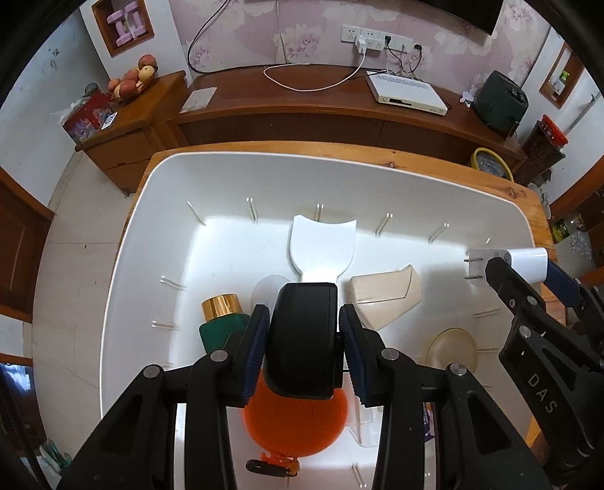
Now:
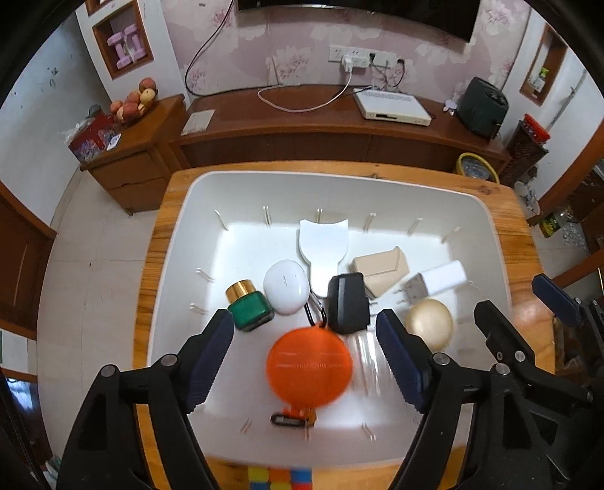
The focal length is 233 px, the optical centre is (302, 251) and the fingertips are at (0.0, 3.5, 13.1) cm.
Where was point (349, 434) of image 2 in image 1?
[337, 476]
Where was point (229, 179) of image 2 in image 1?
[205, 161]
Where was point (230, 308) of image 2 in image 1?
[203, 328]
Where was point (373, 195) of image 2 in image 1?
[388, 189]
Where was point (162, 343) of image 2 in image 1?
[115, 363]
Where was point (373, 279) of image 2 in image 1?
[374, 307]
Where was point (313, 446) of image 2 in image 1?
out of view
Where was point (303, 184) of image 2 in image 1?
[298, 171]
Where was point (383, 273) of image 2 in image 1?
[388, 301]
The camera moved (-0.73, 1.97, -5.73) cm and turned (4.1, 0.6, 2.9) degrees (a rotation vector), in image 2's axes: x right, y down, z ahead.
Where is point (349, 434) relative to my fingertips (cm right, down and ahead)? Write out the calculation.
In image 1: (337, 476)
Lens distortion: too large to triangulate
Depth by eye ≈ 16.6 cm
Right of the camera ≈ 4.4 cm
Down from the camera ≈ 17.2 cm
From the fingertips = (right, down, depth) - fingertips = (4.4, 17.2, 16.6) - (0.0, 3.5, 13.1) = (4.4, 13.7, 3.5) cm
Would closing now pinch that exact spot? no
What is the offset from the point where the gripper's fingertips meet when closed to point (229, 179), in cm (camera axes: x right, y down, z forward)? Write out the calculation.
In image 1: (205, 161)
Lens distortion: too large to triangulate
Depth by eye ≈ 21.0 cm
Right of the camera ≈ -7.1 cm
Down from the camera ≈ -7.0 cm
From the fingertips = (right, down, depth) - fingertips = (-7.1, -7.0, 21.0) - (0.0, 3.5, 13.1) = (-7.1, -10.5, 7.9) cm
Would closing now pinch that exact spot? no
